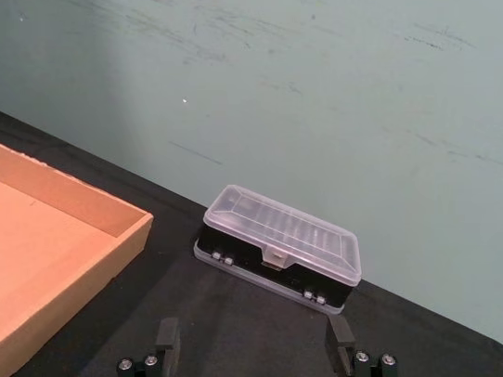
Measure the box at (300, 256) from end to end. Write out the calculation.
Real size ≈ 15.1 cm
Endpoints: (204, 216), (358, 281)
Apparent size = √((358 − 204)² + (281 − 216)²) = 167 px
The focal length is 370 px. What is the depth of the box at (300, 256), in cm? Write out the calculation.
Depth = focal length × real size ÷ apparent size = 370 × 15.1 ÷ 167 = 33.5 cm
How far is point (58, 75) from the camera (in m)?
0.79
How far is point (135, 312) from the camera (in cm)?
28.0
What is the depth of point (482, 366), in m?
0.36
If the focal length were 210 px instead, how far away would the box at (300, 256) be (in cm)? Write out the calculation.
Depth = focal length × real size ÷ apparent size = 210 × 15.1 ÷ 167 = 19.0 cm
